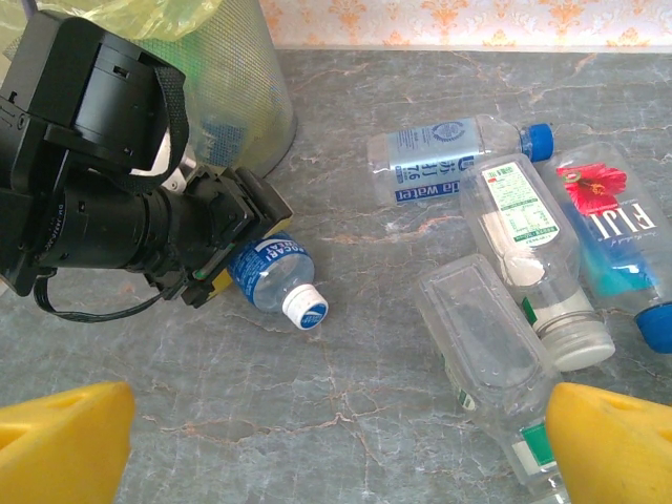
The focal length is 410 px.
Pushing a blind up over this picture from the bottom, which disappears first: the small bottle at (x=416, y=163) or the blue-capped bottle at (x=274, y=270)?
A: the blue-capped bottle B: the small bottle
A
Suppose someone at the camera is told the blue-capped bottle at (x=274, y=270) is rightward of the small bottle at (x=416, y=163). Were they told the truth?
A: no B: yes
A
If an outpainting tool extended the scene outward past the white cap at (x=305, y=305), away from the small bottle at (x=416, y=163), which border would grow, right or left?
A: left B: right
A
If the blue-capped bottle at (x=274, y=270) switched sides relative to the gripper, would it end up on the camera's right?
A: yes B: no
A
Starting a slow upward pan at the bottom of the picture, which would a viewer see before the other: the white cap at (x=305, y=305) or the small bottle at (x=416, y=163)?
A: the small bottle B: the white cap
B
